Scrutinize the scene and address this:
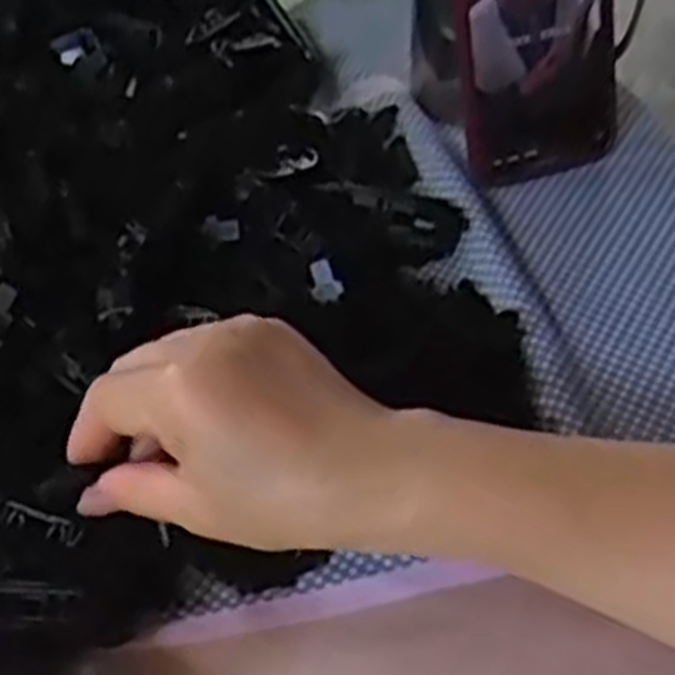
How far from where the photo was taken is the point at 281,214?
50.6 centimetres

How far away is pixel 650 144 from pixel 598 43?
6.0 cm

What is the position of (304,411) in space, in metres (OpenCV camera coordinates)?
(-0.010, 0.023, 0.347)

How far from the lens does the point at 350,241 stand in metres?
0.544

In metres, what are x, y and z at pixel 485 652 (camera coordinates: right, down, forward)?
(0.053, 0.112, 0.389)

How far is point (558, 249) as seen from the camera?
0.549 m

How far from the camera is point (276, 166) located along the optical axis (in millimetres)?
542

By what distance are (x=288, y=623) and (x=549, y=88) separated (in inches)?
12.50

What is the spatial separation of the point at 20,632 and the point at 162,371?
0.336 feet

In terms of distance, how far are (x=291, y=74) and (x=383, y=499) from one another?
339 mm

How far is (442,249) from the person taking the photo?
0.553 meters

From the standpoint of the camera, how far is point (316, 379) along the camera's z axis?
0.363 meters

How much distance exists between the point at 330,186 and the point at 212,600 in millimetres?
228

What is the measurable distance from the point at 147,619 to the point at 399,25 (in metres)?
0.432

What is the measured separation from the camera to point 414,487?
1.134 feet

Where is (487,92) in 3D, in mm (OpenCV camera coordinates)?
(72, -116, 578)

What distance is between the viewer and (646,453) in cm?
37.4

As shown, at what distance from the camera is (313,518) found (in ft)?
1.151
